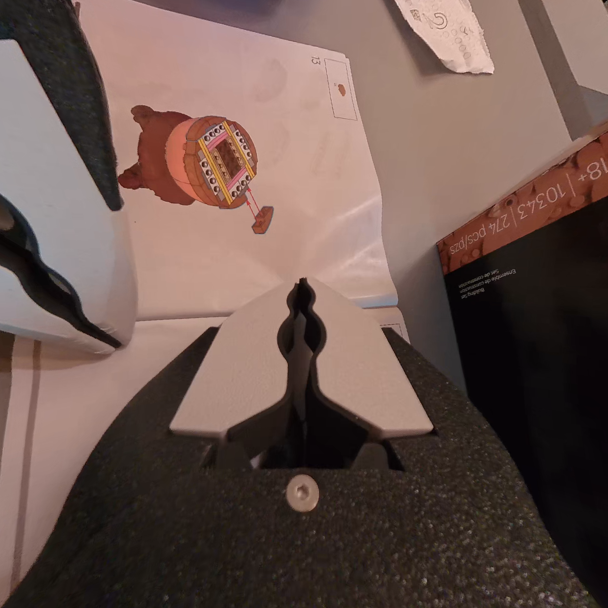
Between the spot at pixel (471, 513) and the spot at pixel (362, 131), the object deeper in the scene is the spot at pixel (362, 131).
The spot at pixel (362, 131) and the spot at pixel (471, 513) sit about 214 mm from each other.
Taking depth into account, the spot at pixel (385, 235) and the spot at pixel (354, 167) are 50 mm apart.
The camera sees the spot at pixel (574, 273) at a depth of 111 mm.
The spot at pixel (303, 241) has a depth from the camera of 156 mm.
